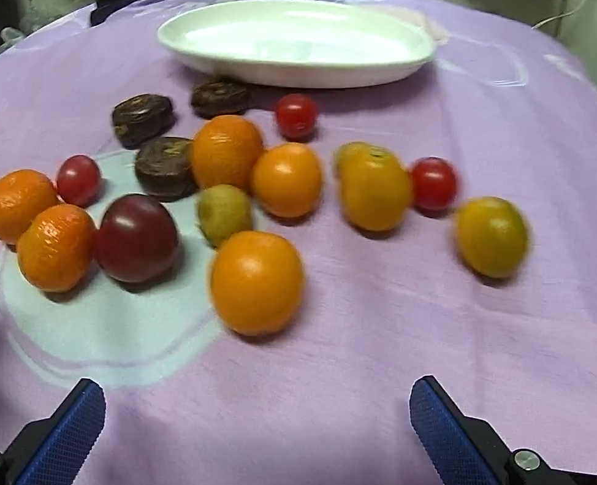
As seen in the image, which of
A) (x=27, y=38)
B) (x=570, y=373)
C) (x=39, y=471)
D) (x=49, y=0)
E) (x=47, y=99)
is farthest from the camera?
(x=49, y=0)

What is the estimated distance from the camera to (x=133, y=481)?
10.6cm

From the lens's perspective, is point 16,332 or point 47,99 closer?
point 16,332

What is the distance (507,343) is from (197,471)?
0.14 m

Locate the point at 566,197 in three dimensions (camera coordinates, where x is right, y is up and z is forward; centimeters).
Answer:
(18.9, 3.5, 21.6)

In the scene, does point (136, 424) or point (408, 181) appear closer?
point (136, 424)

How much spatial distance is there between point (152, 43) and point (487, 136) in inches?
14.21

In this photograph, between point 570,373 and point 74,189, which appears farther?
point 74,189

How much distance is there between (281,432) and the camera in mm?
123

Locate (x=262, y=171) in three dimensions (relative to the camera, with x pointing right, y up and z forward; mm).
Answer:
(-17, 34, 180)

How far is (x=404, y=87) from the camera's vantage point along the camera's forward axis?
0.994 feet

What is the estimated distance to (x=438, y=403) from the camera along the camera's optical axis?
0.09 m

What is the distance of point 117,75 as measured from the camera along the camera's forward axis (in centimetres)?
31.7

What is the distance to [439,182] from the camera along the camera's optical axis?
0.19 m

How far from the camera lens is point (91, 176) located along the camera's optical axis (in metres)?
0.19

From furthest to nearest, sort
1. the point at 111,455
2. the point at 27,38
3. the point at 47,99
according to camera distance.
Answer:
the point at 27,38 > the point at 47,99 > the point at 111,455

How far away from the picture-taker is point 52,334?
0.463ft

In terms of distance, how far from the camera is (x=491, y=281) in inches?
6.73

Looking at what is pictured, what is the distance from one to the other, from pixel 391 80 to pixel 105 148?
21.6cm

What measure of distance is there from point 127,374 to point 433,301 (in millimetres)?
136

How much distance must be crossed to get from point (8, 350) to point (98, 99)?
24.0 centimetres

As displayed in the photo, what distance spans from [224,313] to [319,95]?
0.685 ft

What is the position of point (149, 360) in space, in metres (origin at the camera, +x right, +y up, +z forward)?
(-0.059, -0.047, 0.139)
